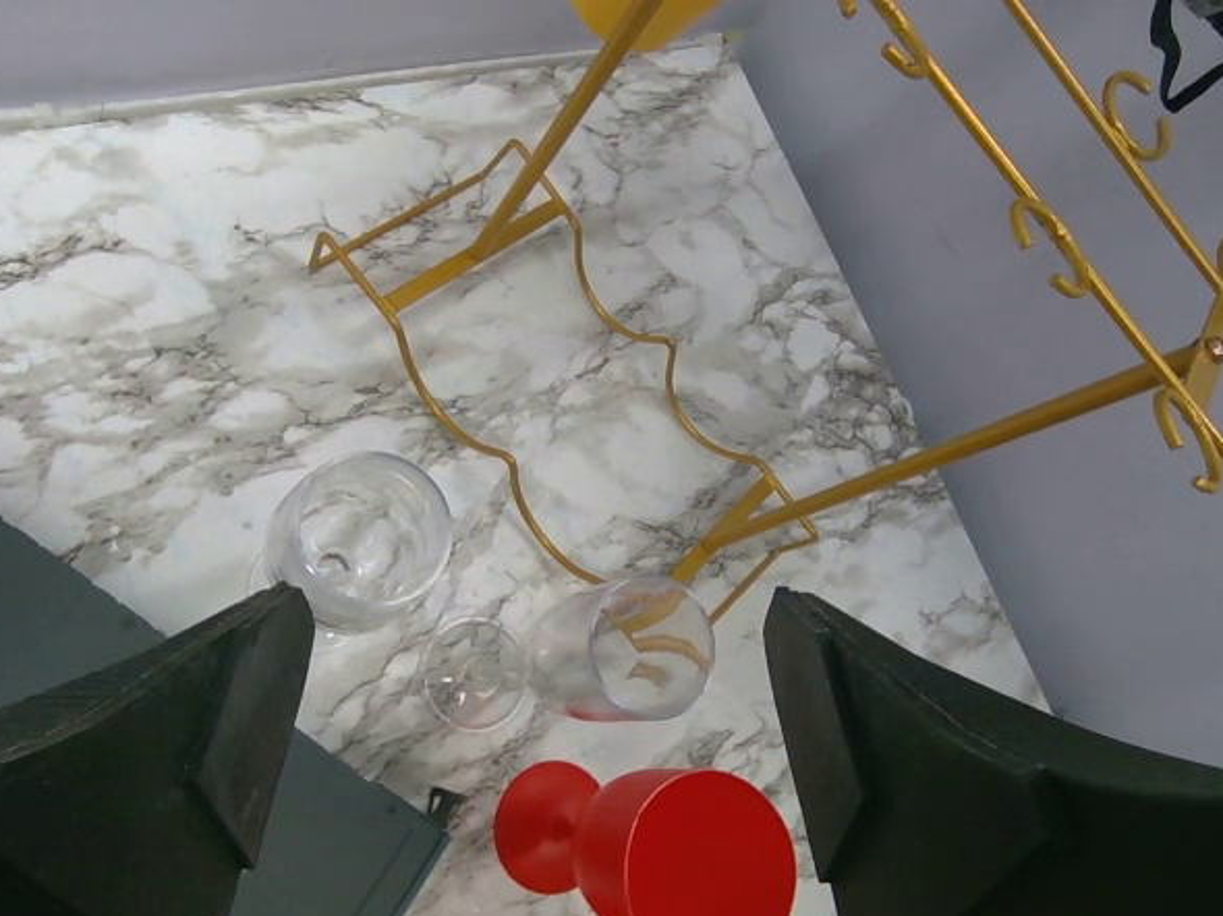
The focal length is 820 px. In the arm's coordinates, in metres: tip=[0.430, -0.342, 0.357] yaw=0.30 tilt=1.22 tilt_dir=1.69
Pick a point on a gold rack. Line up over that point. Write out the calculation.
Gold rack: at (1184, 374)
Going straight down, the gripper lands at: (297, 710)
Gap right in the picture ≈ 0.235 m
Gap up in the picture ≈ 0.096 m
Picture right, in the arm's axes = (cos(yaw), sin(yaw)) = (cos(0.30), sin(0.30)) = (0.955, 0.296)
Picture up, in the arm's axes = (-sin(yaw), cos(yaw)) = (-0.296, 0.955)
Move = gap right * picture right + gap up * picture up = 0.235 * (0.955, 0.296) + 0.096 * (-0.296, 0.955) = (0.196, 0.161) m
Target = tip + move = (0.430, -0.342) + (0.196, 0.161) = (0.626, -0.181) m
Distance to move = sqrt(0.196^2 + 0.161^2) = 0.254 m
Lined up before the move (within 0.02 m)? 0.254 >= 0.02, so no
